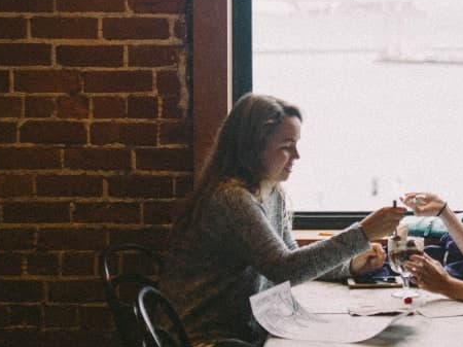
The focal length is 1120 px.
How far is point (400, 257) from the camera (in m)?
3.19
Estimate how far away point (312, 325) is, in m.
2.87
